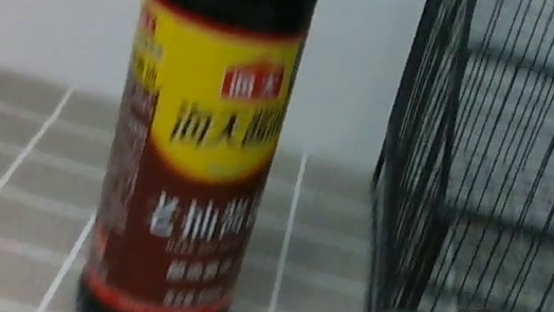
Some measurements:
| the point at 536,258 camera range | 569 millimetres |
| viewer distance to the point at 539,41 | 571 millimetres |
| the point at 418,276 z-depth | 353 millimetres |
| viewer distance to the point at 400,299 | 364 millimetres |
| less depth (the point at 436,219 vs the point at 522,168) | The point at 436,219 |
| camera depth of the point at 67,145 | 552 millimetres |
